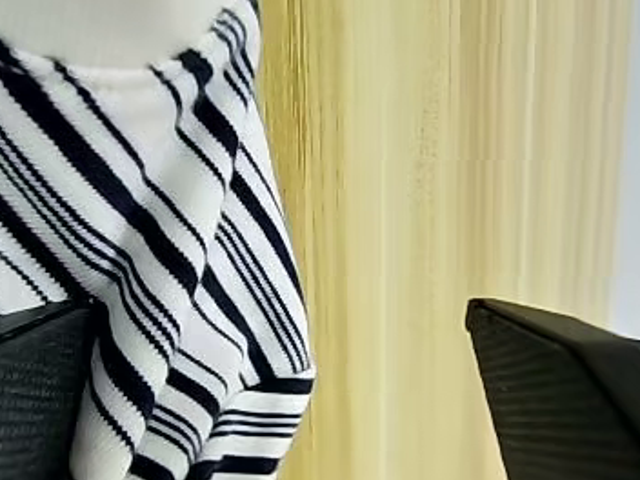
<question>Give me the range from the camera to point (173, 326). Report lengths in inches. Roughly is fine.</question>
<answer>roughly 4 in</answer>
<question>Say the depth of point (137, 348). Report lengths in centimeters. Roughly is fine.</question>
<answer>roughly 9 cm</answer>
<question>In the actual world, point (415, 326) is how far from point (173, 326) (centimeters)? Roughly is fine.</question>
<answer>roughly 13 cm</answer>
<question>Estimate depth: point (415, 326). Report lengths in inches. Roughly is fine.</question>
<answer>roughly 8 in</answer>
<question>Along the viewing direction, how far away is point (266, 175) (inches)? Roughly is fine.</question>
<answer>roughly 5 in</answer>
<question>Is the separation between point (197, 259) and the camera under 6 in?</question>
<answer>yes</answer>
